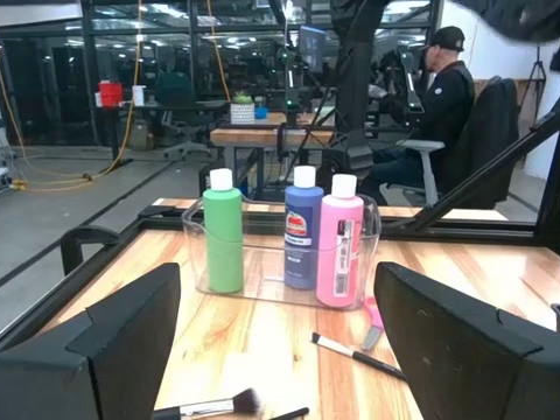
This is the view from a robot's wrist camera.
Which word wrongly describes where the pink bottle at column 342, row 211 is relative to the green bottle at column 222, row 196, right or left?
Answer:
left
Tapping the green bottle at column 222, row 196 on its left side as the camera sees it: will that move the green bottle at column 222, row 196 away from the pink bottle at column 342, row 211?
Answer:
no
